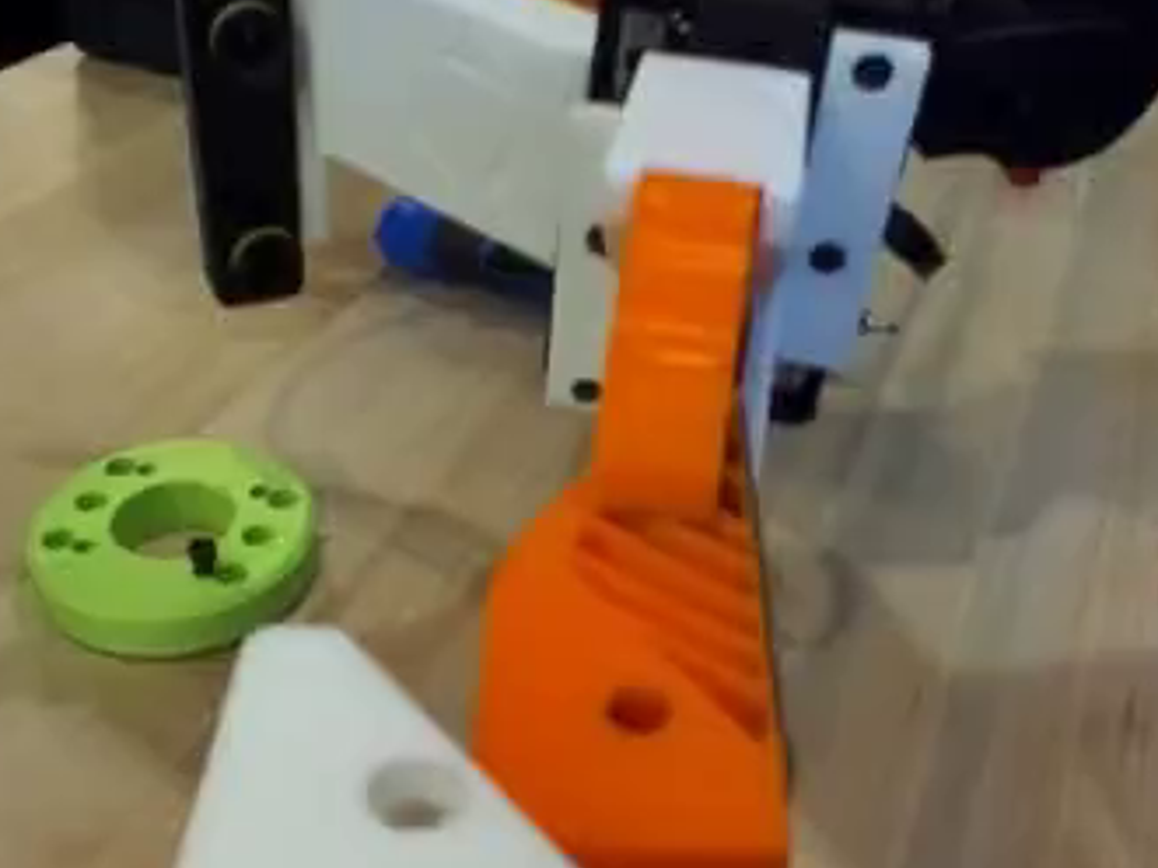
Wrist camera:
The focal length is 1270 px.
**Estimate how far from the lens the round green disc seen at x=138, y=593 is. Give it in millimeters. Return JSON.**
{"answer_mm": 377}

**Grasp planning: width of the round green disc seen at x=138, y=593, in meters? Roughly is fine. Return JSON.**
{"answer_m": 0.09}

